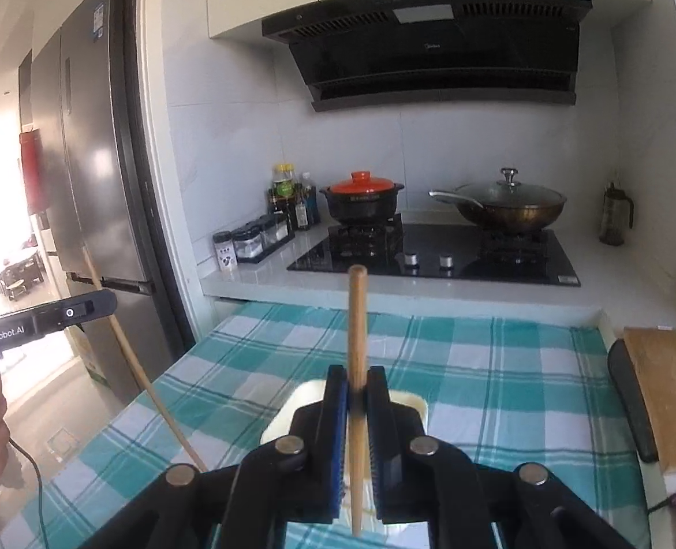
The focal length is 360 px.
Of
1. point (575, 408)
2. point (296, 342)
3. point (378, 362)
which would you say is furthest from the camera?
point (296, 342)

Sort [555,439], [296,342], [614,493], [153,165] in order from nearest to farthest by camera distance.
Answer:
[614,493] → [555,439] → [296,342] → [153,165]

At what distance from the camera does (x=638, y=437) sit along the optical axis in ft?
1.027

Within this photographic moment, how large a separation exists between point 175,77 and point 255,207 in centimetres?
54.7

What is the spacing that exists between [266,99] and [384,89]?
1.503ft

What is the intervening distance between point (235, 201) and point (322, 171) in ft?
1.274

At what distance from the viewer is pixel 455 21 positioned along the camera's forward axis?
771 mm

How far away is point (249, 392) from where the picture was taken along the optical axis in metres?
0.600

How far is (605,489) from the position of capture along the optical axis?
0.295 meters

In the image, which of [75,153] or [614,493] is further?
[75,153]

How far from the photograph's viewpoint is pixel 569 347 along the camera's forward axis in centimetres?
57.7

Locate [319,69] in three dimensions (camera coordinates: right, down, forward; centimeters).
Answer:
(-6.6, -66.7, 101.9)

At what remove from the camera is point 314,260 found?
1.003 meters

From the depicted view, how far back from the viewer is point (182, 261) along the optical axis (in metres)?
0.919

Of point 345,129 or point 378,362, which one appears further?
point 345,129

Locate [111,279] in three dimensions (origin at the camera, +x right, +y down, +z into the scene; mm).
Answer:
(-848, 16, 1132)

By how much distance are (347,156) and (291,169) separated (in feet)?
0.712

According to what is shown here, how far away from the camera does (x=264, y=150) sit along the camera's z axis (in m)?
1.245

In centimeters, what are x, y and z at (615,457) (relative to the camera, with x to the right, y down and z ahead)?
(38.7, 25.7, 33.3)

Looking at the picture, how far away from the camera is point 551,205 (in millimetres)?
740

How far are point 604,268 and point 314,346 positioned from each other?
30.17 inches

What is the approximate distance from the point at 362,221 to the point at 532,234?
0.478 meters
